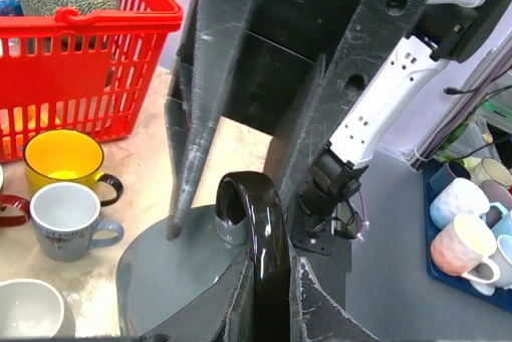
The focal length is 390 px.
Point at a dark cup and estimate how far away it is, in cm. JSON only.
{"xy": [451, 170], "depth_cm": 85.5}
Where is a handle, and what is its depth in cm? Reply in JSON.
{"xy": [102, 225], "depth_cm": 46.2}
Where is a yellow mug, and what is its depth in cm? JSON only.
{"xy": [60, 155], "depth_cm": 52.5}
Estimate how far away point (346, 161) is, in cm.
58.8
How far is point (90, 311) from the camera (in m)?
0.462
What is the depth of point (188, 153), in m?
0.143
